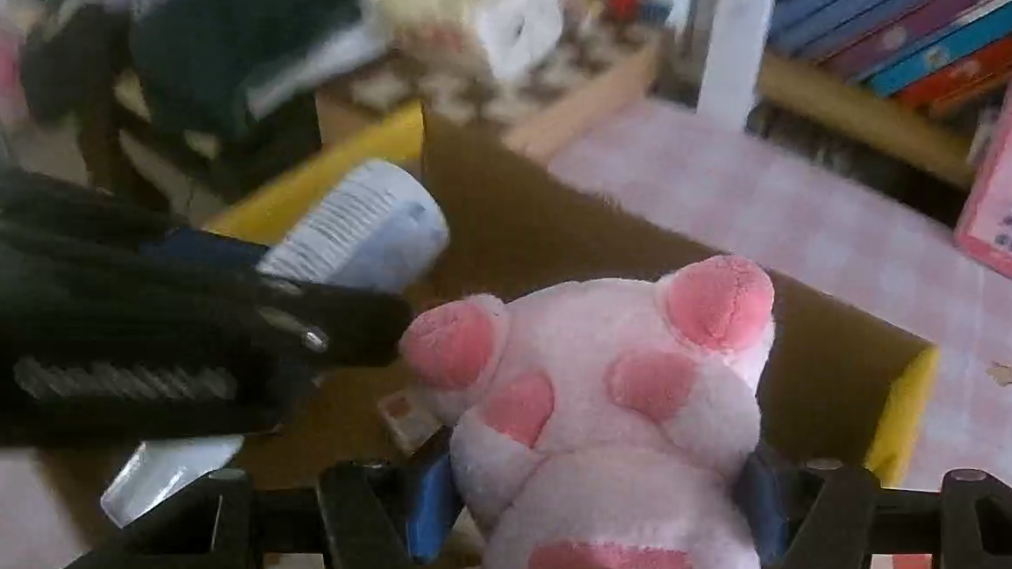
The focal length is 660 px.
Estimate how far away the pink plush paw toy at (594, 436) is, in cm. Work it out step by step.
Real size ~ 5.5 cm
Endpoints: (454, 429), (754, 446)
Apparent size = sqrt((754 - 454)**2 + (446 - 429)**2) = 300 px
Distance = focal length * real size / apparent size = 660 * 5.5 / 300 = 12.1 cm
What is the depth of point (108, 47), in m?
0.49
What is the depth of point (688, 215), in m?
0.44
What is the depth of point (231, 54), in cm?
43.5
